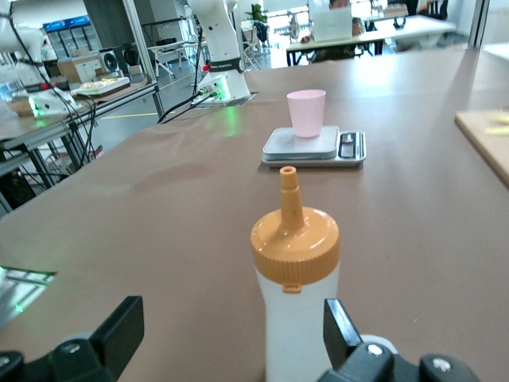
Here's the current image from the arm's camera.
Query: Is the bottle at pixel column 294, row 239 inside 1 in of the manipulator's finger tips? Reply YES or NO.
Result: NO
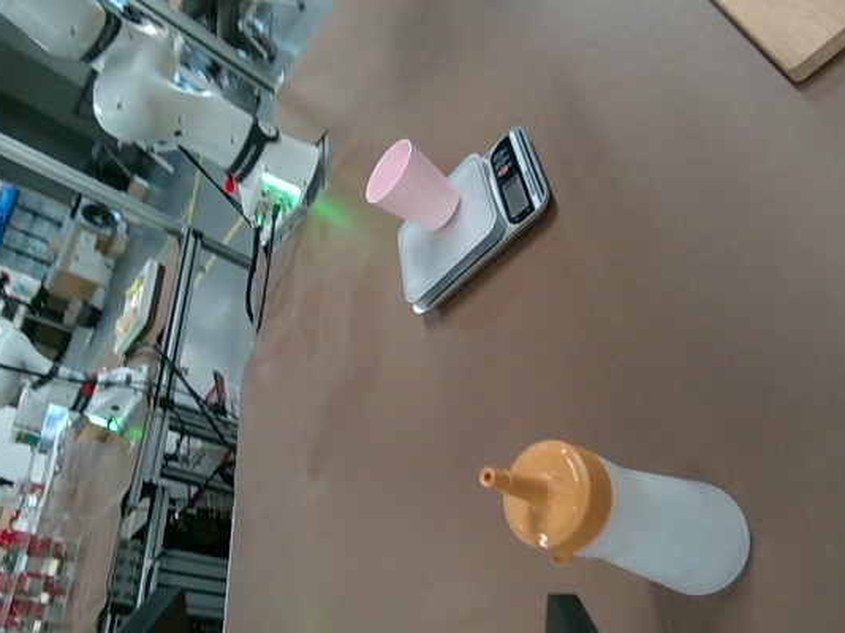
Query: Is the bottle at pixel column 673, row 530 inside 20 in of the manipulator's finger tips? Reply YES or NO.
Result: YES
